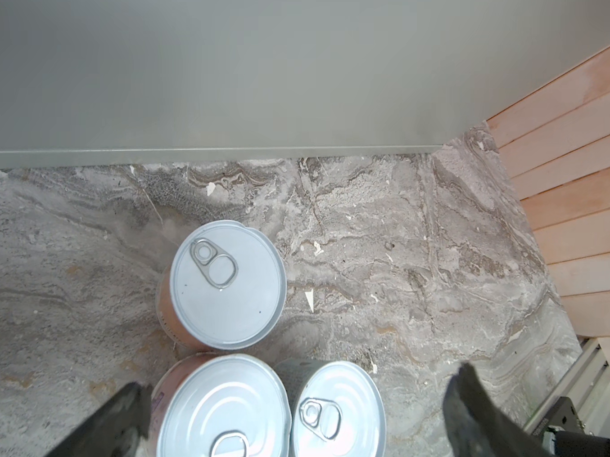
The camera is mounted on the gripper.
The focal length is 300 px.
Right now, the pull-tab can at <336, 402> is 12.8 centimetres from the gripper tips.
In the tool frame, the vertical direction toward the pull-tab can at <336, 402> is down.
